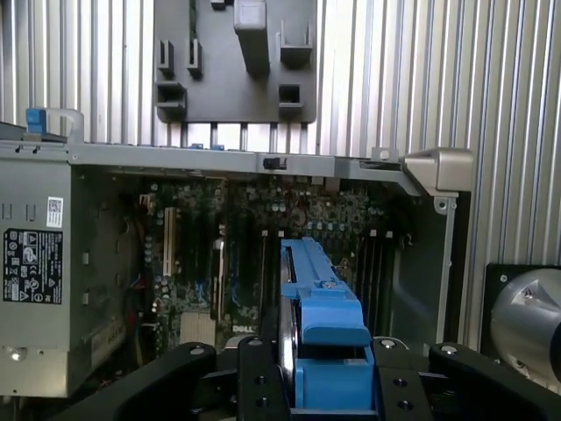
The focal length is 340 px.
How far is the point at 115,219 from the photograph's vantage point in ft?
1.224

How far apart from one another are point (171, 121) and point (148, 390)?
0.416m

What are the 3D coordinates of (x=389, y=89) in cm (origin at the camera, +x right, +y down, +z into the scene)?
(14.2, -16.3, 45.1)

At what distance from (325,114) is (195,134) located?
0.570 feet

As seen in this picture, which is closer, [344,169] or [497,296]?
[344,169]

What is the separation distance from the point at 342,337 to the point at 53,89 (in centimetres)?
50.8

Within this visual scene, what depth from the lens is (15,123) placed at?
0.444 m

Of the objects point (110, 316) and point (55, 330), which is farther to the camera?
point (110, 316)

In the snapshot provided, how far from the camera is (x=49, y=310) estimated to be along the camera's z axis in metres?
0.298

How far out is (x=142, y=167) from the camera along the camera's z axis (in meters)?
0.312

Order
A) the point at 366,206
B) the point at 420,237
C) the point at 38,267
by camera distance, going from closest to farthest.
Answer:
the point at 38,267, the point at 420,237, the point at 366,206

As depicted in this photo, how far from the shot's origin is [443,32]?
17.73 inches

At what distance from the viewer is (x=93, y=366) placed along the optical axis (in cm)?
34.9

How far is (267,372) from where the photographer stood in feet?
0.285

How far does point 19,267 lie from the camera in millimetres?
294

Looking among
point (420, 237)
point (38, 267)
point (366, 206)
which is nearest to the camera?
point (38, 267)

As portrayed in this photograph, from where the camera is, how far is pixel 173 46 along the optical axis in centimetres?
43.3

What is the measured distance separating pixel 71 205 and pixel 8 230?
0.058 metres

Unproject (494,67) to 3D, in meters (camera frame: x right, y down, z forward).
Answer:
(0.284, -0.194, 0.453)

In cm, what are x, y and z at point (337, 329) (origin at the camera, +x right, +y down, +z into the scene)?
(1.6, 3.3, 9.6)

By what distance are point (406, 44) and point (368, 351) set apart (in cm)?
45.9

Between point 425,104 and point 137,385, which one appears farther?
point 425,104

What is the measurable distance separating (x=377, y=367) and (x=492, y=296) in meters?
0.471
